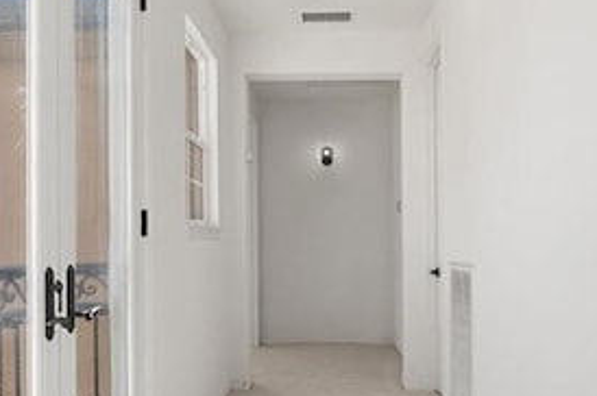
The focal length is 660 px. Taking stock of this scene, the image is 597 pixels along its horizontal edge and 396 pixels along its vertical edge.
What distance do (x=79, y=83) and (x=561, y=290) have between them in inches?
62.1

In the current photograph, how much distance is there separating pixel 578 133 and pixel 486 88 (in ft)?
3.52

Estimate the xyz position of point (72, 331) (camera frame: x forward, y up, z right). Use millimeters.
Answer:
(1847, -382, -634)

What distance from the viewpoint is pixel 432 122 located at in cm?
465

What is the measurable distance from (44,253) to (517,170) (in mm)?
1624

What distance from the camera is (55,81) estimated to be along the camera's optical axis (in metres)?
1.80

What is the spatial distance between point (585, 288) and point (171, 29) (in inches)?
85.9

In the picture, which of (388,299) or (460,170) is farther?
(388,299)

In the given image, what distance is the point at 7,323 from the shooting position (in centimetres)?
161

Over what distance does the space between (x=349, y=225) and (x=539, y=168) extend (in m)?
4.72

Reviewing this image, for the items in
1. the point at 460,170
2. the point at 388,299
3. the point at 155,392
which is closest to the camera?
the point at 155,392

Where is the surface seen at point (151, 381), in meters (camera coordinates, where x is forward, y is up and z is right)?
(2.58, -0.74, -0.58)

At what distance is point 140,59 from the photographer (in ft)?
8.51

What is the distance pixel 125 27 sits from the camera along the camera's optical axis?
2.51 metres

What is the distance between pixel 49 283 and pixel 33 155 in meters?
0.33

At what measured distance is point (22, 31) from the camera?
1.70 metres

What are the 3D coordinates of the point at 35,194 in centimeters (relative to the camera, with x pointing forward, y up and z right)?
(169, 0, -66)

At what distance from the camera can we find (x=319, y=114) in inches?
271

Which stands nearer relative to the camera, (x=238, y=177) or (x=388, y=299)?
(x=238, y=177)

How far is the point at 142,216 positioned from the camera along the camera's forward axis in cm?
257

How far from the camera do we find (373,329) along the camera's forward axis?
6.77 metres

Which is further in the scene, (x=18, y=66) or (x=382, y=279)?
(x=382, y=279)

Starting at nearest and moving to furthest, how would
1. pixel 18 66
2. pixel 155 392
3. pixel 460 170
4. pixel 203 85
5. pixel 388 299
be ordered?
pixel 18 66 < pixel 155 392 < pixel 460 170 < pixel 203 85 < pixel 388 299
